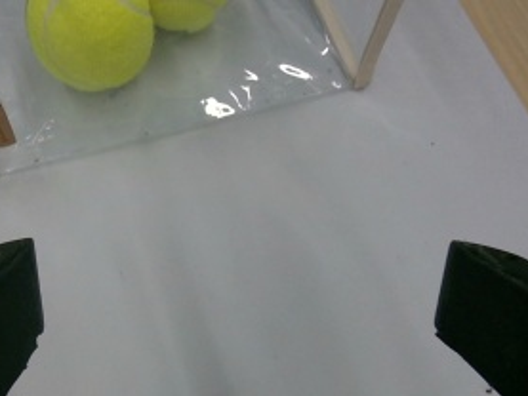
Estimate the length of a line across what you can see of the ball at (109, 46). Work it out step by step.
Physical span ≈ 6.0 cm
Opposite edges: (33, 46), (151, 46)
Span in pixels = 151 − 33 = 118 px
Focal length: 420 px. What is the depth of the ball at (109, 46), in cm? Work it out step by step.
Distance = focal length × physical span ÷ span in pixels = 420 × 6.0 ÷ 118 = 21.4 cm
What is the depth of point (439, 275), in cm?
24.3
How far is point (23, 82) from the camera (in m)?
0.248
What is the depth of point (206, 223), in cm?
23.4
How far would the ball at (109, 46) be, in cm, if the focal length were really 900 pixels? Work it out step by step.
Distance = focal length × physical span ÷ span in pixels = 900 × 6.0 ÷ 118 = 45.8 cm
